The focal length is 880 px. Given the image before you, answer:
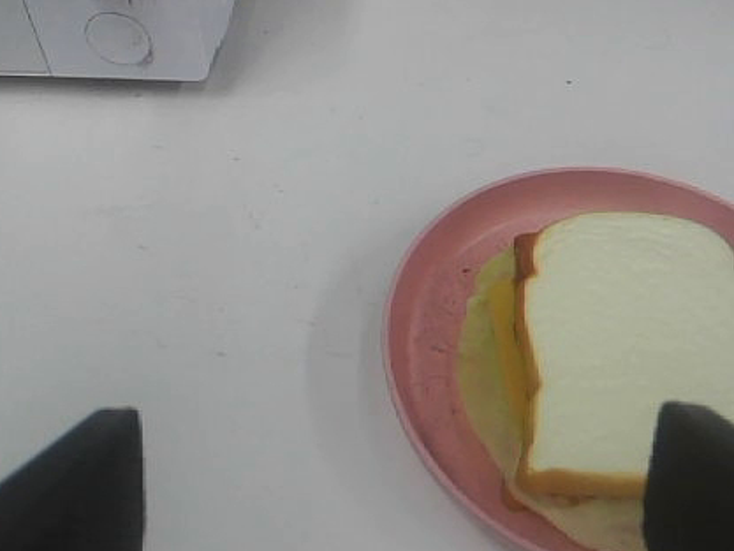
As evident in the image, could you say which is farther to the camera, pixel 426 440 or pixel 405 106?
pixel 405 106

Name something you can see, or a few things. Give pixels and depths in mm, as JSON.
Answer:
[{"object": "sandwich", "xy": [632, 365], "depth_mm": 353}, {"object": "pink plate", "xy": [432, 266], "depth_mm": 430}]

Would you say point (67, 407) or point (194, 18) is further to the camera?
point (194, 18)

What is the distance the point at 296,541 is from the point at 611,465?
12.9 centimetres

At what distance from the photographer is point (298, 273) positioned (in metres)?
0.45

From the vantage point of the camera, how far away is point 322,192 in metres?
0.48

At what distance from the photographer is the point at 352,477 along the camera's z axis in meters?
0.38

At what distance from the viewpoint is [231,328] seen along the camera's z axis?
42.8 centimetres

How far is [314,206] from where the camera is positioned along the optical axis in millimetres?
476

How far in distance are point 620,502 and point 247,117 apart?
30.8 cm

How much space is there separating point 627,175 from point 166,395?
251 millimetres

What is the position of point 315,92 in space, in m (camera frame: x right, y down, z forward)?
(-0.031, -0.112, 0.536)

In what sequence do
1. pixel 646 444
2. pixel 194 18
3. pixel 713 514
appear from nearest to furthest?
pixel 713 514 → pixel 646 444 → pixel 194 18

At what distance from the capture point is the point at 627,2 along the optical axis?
588 mm

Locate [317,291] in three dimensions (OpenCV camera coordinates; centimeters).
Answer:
(-2.5, 0.8, 44.1)

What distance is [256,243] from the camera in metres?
0.46

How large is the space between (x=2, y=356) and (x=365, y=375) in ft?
0.56

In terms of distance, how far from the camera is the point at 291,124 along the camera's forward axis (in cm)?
51.8
